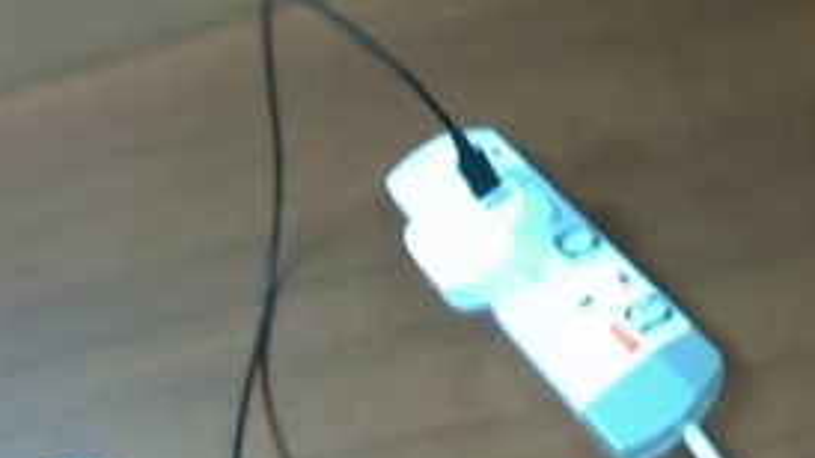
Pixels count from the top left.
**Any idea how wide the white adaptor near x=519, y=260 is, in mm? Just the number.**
69

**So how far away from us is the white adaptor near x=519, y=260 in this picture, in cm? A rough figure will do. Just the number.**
45

